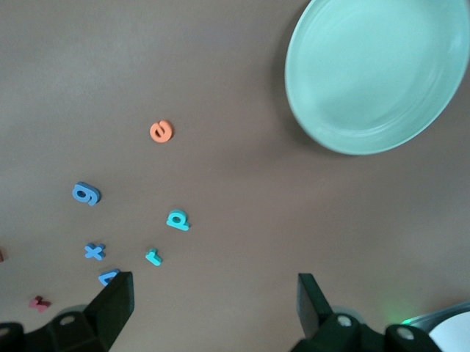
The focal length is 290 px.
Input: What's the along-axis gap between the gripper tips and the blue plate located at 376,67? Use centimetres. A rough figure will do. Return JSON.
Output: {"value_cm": 18}
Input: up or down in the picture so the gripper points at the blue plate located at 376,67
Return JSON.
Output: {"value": "up"}
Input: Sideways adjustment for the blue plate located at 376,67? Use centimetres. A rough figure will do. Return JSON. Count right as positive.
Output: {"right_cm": 17}
